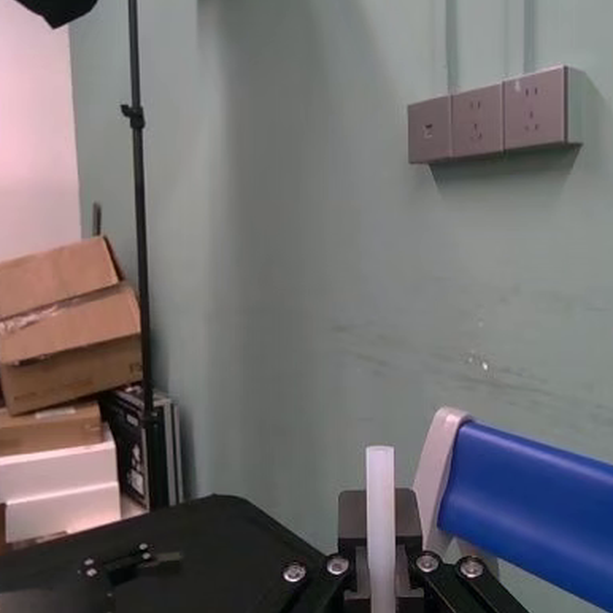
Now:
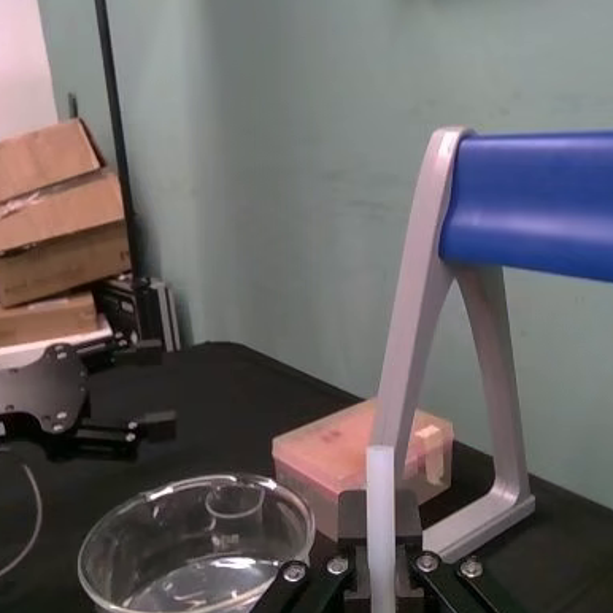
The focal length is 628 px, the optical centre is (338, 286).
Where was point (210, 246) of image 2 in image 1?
[219, 371]
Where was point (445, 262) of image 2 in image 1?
[444, 531]
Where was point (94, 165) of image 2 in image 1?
[113, 281]
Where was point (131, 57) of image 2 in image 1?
[157, 184]
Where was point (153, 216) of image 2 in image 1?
[166, 330]
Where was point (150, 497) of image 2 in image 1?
out of view
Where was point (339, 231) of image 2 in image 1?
[345, 380]
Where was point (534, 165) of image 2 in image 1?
[522, 471]
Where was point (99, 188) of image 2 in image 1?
[116, 302]
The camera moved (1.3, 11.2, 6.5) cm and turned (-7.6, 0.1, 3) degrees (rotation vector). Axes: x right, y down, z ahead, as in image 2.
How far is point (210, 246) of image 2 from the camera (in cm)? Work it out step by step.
In image 1: (219, 371)
Lens distortion: small
With the camera's turn undone = (219, 371) rotated by (7.6, -0.1, -3) degrees = (221, 293)
Disparity in y = 293 - 246 = 47 px
Pixels from centre = 293 - 286 = 7 px
Depth = (focal length × move down - pixels from centre × move ahead) / disparity = (628 × 11.2 - 7 × 6.5) / 47 = (7033.6 - 45.5) / 47 = 6988.1 / 47 = 148.7 cm
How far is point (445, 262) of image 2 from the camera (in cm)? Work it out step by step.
In image 1: (444, 531)
Lens distortion: small
With the camera's turn undone = (444, 531) rotated by (7.6, -0.1, -3) degrees = (449, 434)
Disparity in y = 434 - 262 = 172 px
Pixels from centre = 434 - 286 = 148 px
Depth = (focal length × move down - pixels from centre × move ahead) / disparity = (628 × 11.2 - 148 × 6.5) / 172 = (7033.6 - 962) / 172 = 6071.6 / 172 = 35.3 cm
